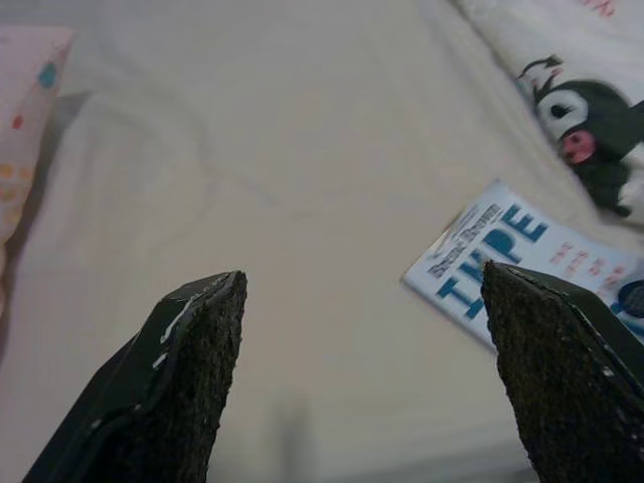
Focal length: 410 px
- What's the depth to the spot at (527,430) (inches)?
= 3.3
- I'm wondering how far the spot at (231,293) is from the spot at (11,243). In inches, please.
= 17.2
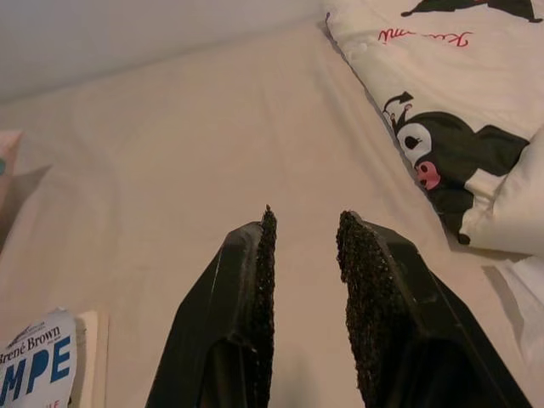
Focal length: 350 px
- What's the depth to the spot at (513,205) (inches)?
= 12.9
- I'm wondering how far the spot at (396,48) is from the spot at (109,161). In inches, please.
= 20.6
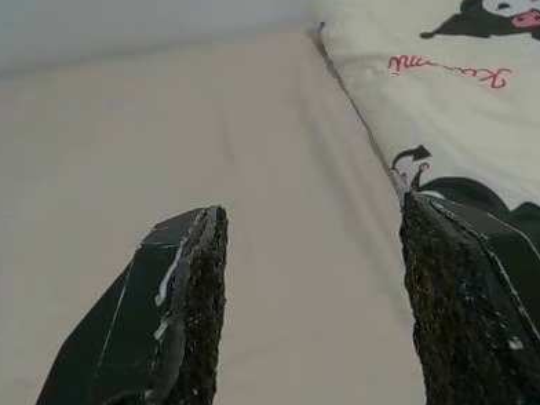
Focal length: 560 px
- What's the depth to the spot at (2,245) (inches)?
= 24.2
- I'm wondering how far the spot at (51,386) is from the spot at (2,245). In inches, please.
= 24.1
